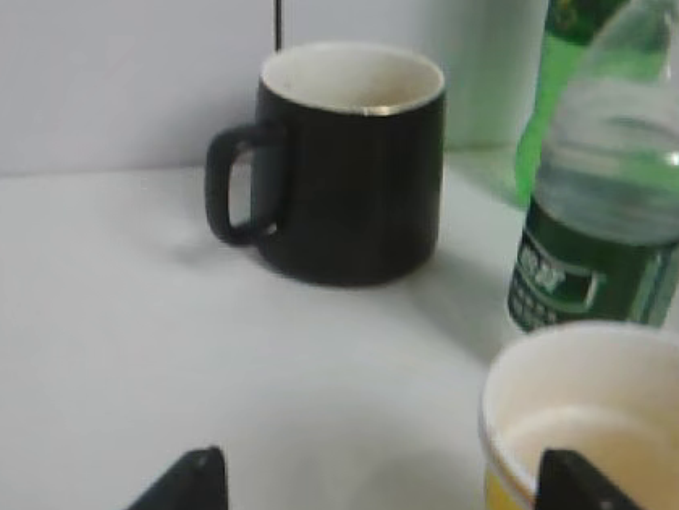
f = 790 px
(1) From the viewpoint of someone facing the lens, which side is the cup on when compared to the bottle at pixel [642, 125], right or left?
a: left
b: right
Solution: b
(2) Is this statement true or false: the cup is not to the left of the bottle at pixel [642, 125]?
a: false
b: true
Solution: a
